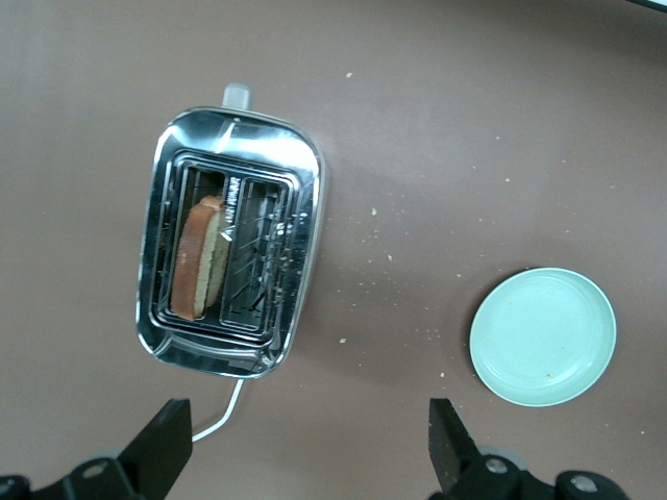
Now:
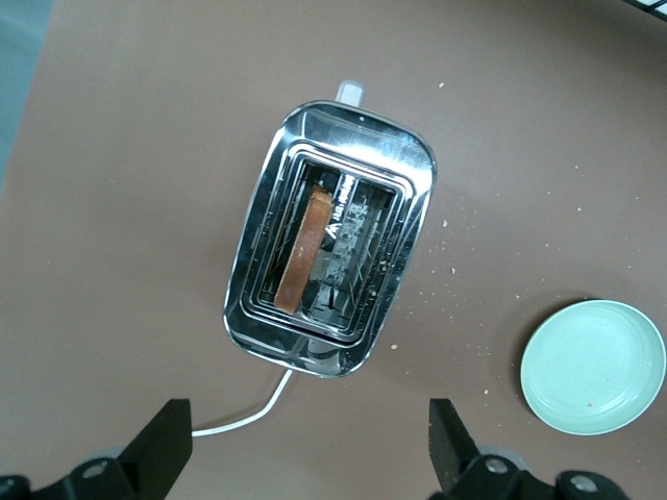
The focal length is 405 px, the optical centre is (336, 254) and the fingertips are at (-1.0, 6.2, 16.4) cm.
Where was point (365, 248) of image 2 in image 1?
[269, 246]
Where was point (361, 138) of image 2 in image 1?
[239, 138]
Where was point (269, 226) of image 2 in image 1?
[167, 237]
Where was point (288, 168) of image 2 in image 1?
[175, 177]
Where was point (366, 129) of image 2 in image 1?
[242, 129]
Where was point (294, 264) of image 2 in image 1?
[179, 270]
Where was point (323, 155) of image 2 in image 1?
[207, 160]
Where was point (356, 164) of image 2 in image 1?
[240, 164]
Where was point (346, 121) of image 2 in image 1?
[222, 124]
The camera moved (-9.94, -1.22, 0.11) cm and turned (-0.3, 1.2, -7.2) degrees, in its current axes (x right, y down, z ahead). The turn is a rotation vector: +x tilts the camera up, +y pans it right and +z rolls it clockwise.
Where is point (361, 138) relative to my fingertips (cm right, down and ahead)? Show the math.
Match in image 1: (239, 138)
Lens distortion: small
With the camera's turn undone = (239, 138) rotated by (0.3, -1.2, 7.2) degrees = (245, 123)
Disparity in x = 245 - 361 = -116 px
Pixels from centre = 245 - 336 = -91 px
Depth = (focal length * move right - pixels from centre * move ahead) / disparity = (405 * (-9.94) - (-91) * 0.11) / (-116) = (-4025.7 - (-10.01)) / (-116) = -4015.69 / (-116) = 34.6 cm
Right of the camera = (x - centre x) * depth / focal length = (361 - 336) * 34.6 / 405 = 2.1 cm
Down from the camera = (y - centre y) * depth / focal length = (138 - 254) * 34.6 / 405 = -9.9 cm
Offset = (right, down, depth) - fingertips = (2.1, -9.9, 34.6) - (-1.0, 6.2, 16.4) = (3.1, -16.1, 18.2) cm
Is that point where the fingertips would close? no
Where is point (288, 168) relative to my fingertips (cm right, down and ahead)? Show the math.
Match in image 1: (175, 177)
Lens distortion: small
With the camera's turn undone = (175, 177) rotated by (0.3, -1.2, 7.2) degrees = (176, 154)
Disparity in x = 176 - 288 = -112 px
Pixels from centre = 176 - 336 = -160 px
Depth = (focal length * move right - pixels from centre * move ahead) / disparity = (405 * (-9.94) - (-160) * 0.11) / (-112) = (-4025.7 - (-17.6)) / (-112) = -4008.1 / (-112) = 35.8 cm
Right of the camera = (x - centre x) * depth / focal length = (288 - 336) * 35.8 / 405 = -4.2 cm
Down from the camera = (y - centre y) * depth / focal length = (168 - 254) * 35.8 / 405 = -7.6 cm
Offset = (right, down, depth) - fingertips = (-4.2, -7.6, 35.8) - (-1.0, 6.2, 16.4) = (-3.2, -13.8, 19.4) cm
Is that point where the fingertips would close? no
